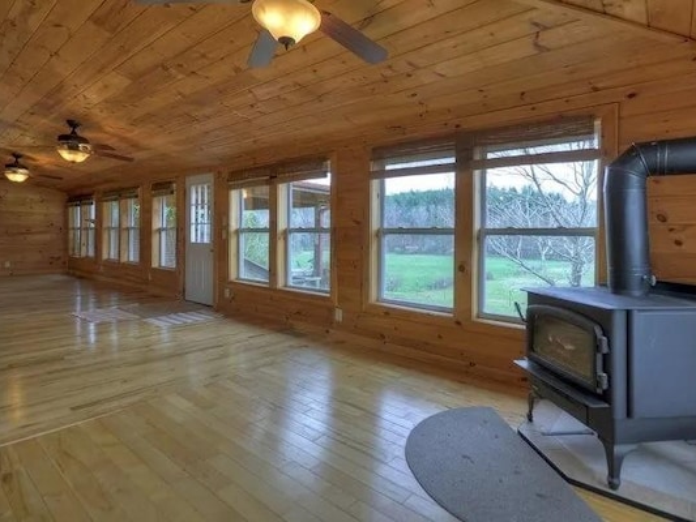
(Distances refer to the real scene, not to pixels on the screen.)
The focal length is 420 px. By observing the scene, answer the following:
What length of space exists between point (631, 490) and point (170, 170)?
6.88 metres

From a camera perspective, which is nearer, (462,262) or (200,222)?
(462,262)

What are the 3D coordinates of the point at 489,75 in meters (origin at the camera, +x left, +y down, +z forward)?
(-0.92, -1.20, 2.67)

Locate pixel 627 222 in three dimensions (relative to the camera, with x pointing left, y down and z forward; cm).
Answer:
(-136, -19, 196)

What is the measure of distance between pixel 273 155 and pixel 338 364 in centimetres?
274

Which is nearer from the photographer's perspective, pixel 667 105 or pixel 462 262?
pixel 667 105

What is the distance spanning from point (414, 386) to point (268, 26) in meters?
2.42

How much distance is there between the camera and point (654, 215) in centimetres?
243

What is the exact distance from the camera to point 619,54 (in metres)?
2.22

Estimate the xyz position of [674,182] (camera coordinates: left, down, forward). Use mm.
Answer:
(-1920, -464, 2356)

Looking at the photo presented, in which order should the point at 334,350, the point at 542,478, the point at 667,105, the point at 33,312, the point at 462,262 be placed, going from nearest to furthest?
1. the point at 542,478
2. the point at 667,105
3. the point at 462,262
4. the point at 334,350
5. the point at 33,312

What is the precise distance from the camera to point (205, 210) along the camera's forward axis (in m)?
6.47

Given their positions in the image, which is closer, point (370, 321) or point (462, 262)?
point (462, 262)

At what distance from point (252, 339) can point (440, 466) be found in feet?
9.15

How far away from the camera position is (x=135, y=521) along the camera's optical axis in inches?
64.3

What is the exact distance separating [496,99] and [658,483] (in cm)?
246

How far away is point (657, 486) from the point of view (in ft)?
5.64

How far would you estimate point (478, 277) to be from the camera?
11.0 feet

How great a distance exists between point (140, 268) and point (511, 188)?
7.06 m

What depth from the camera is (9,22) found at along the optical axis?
2856mm

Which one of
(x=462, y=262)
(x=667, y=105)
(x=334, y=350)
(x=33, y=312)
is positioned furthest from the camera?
(x=33, y=312)

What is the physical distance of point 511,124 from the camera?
119 inches

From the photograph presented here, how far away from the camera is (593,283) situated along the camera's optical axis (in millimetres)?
2781
